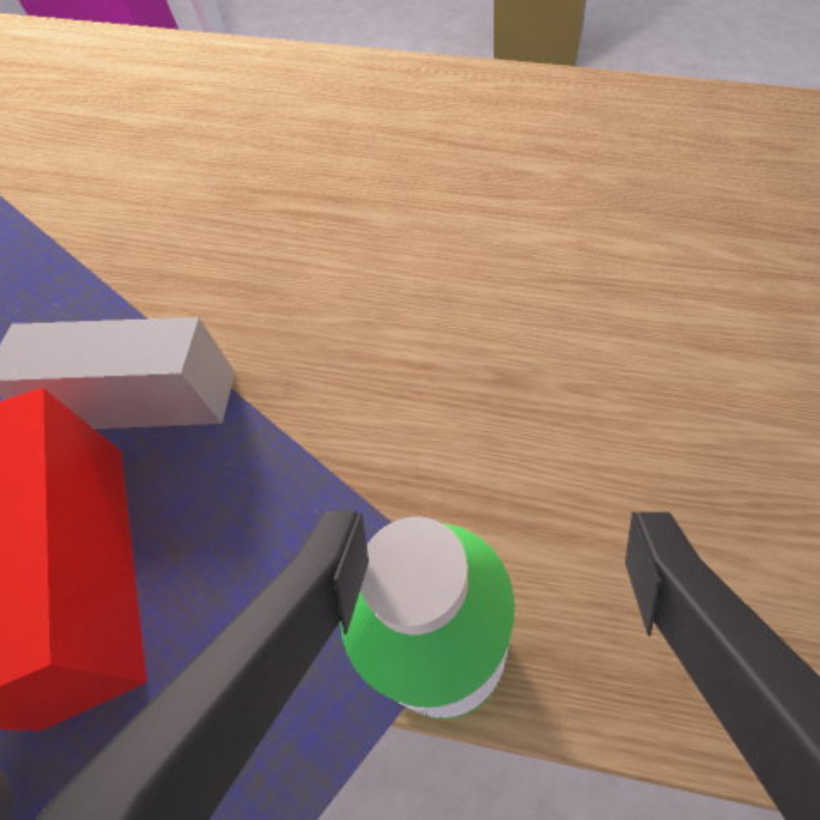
The bottle at (424, 600) is to the right of the end effector, true? Return a boolean.
False
Would the jaws have to travel up or down in the wrist-cam image to be aimed directly at the block at (33, 568)?
down
how much do we shift the wrist sideways to center the fingers on the block at (118, 369)
Report lengths in cm. Count left as positive.
+21.5
Tell me if the block at (33, 568) is further right than the fingers. Return a boolean.
False
What's the straight-line gap from fingertip to pixel (70, 767) in cm?
25.9
How far left/right must the TCP travel to sit in line with pixel (229, 607) in cm? Count left as positive.
+14.3
Is moving up or moving down in the wrist cam view what aims the gripper at the bottle at (424, 600)?
down
